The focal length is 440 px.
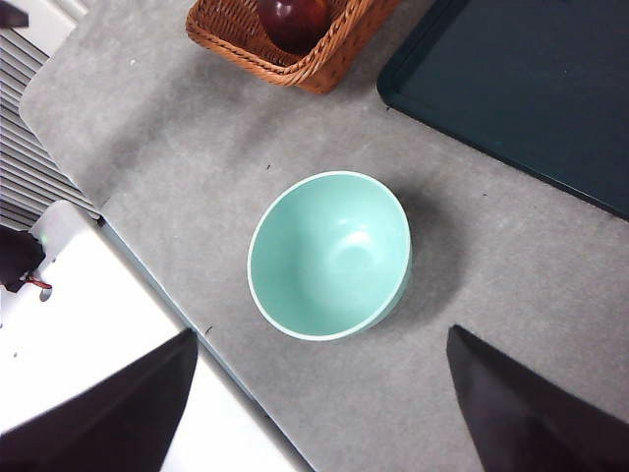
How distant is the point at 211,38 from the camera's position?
0.421 metres

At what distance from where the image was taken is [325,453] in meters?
0.305

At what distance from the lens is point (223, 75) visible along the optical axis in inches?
19.36

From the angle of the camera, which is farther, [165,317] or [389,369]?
[165,317]

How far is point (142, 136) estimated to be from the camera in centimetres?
51.4

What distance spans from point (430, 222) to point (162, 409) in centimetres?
26.5

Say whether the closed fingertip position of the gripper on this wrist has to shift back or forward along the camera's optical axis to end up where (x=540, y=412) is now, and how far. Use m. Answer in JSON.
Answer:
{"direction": "back", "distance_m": 0.044}

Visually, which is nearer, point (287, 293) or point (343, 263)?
point (287, 293)

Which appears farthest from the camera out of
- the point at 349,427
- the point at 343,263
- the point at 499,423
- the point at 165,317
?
the point at 165,317

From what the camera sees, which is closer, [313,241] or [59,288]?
[313,241]

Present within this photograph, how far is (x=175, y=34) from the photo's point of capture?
55.8cm

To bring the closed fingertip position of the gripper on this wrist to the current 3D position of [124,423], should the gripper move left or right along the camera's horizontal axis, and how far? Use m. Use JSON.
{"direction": "left", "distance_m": 0.039}

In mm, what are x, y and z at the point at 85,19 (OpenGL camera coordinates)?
(-360, 327, -674)

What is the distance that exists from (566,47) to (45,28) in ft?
4.562

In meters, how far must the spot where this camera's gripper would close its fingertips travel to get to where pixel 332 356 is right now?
0.214

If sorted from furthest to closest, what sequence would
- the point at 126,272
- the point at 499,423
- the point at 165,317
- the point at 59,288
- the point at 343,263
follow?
the point at 59,288
the point at 126,272
the point at 165,317
the point at 343,263
the point at 499,423

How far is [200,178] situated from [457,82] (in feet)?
0.851

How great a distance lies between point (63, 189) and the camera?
1476 millimetres

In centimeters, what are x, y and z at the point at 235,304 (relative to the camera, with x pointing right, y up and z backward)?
(-7.5, -6.0, -38.0)

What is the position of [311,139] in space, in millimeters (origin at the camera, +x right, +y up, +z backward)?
(-10, 88, -409)

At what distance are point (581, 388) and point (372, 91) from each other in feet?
0.915

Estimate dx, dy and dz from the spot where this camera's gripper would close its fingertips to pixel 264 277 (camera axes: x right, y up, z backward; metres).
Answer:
(-0.042, -0.001, -0.192)

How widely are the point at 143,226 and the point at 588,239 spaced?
395 mm

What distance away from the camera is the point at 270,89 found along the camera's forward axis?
17.84 inches

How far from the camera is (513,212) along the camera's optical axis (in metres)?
0.309

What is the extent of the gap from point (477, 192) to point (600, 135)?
0.086 meters

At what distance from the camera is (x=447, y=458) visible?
0.274m
